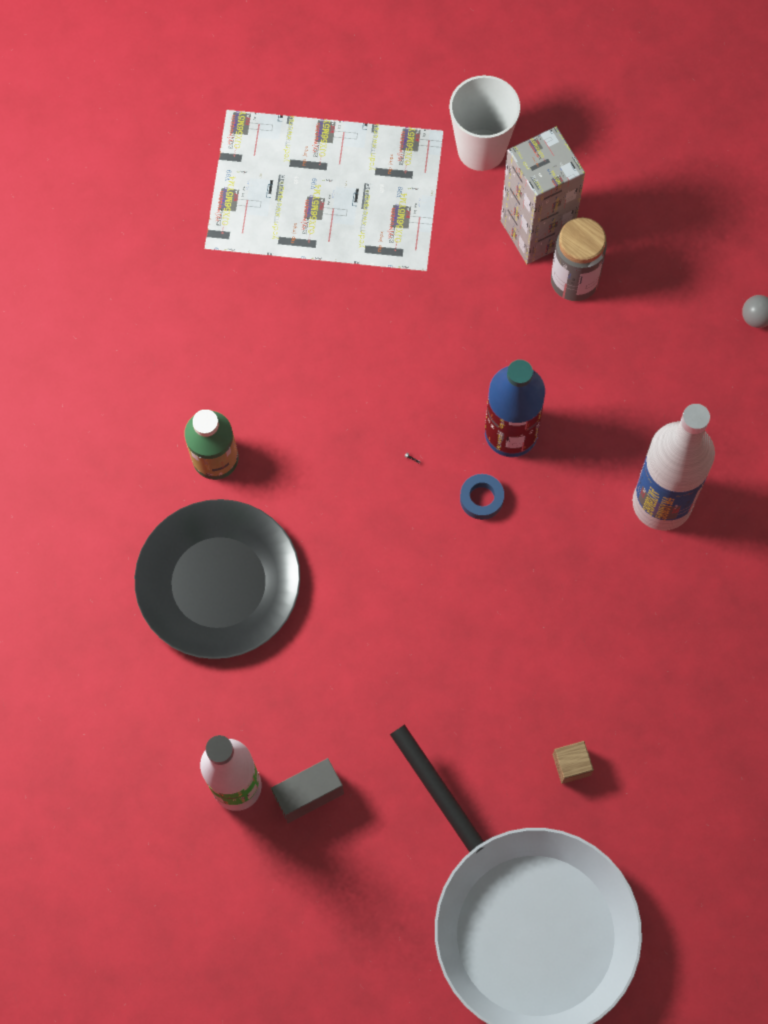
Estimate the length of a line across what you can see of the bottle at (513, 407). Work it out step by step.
Physical size ≈ 6.7 cm
Edges: (487, 404), (541, 412)
Apparent size = √((541 − 487)² + (412 − 404)²) = 55 px
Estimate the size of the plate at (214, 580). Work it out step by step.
Physical size ≈ 20.5 cm
Edges: (159, 637), (274, 521)
Apparent size = √((274 − 159)² + (637 − 521)²) = 163 px
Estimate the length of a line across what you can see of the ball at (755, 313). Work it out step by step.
Physical size ≈ 4.0 cm
Edges: (755, 296), (755, 327)
Apparent size = 327 − 296 = 31 px
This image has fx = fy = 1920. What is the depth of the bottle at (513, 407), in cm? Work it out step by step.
Depth = focal length × physical size ÷ apparent size = 1920 × 6.7 ÷ 55 = 233.9 cm
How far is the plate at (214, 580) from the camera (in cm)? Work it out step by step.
Depth = focal length × physical size ÷ apparent size = 1920 × 20.5 ÷ 163 = 241.5 cm
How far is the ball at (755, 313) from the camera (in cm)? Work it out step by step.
Depth = focal length × physical size ÷ apparent size = 1920 × 4.0 ÷ 31 = 247.7 cm
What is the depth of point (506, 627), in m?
2.39
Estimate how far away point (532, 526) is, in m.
2.43
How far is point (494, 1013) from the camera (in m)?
2.22
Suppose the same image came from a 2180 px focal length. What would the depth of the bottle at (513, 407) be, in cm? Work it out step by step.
Depth = focal length × physical size ÷ apparent size = 2180 × 6.7 ÷ 55 = 265.6 cm
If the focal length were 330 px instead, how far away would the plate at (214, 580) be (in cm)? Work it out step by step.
Depth = focal length × physical size ÷ apparent size = 330 × 20.5 ÷ 163 = 41.5 cm
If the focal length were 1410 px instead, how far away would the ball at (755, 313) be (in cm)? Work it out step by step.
Depth = focal length × physical size ÷ apparent size = 1410 × 4.0 ÷ 31 = 181.9 cm
